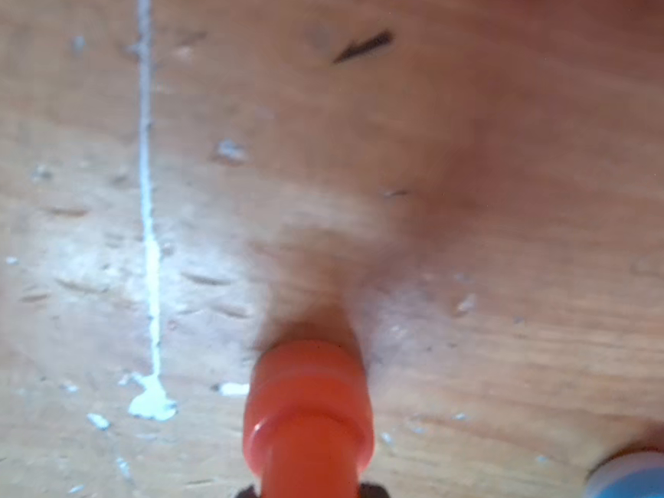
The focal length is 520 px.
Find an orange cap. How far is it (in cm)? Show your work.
Pixel: (310, 421)
Endpoints: (254, 473), (360, 473)
Apparent span = 360 − 254 = 106 px
Actual span ≈ 1.9 cm
Depth = focal length × actual span ÷ apparent span = 520 × 1.9 ÷ 106 = 9.3 cm
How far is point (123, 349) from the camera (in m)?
0.109
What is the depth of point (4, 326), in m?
0.106
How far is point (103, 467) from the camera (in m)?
0.126
